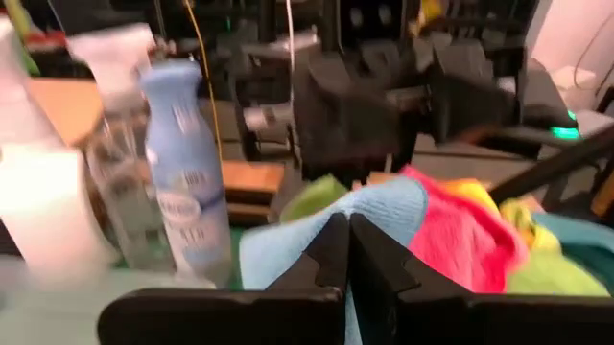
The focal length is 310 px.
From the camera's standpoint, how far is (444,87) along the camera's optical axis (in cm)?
17.1

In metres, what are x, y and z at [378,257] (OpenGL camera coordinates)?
(0.016, -0.019, -0.072)

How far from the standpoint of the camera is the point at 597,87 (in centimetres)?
232.8

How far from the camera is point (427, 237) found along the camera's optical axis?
20.0 centimetres

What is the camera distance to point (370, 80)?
0.561ft

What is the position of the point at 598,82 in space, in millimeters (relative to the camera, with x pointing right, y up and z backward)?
(2170, 700, -2315)

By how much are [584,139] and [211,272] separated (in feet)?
1.380

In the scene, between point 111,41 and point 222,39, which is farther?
point 222,39

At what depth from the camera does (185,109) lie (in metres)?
0.233

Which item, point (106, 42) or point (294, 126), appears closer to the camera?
point (294, 126)

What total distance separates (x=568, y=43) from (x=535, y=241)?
295.6 centimetres

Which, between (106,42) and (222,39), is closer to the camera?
(106,42)

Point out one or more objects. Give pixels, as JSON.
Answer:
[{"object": "light blue towel", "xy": [384, 206]}]

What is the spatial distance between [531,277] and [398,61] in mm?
208

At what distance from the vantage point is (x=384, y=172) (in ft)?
1.165

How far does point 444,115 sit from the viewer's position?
176 millimetres

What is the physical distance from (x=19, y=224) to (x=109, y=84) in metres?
0.166

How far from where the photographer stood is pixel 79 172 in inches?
12.25
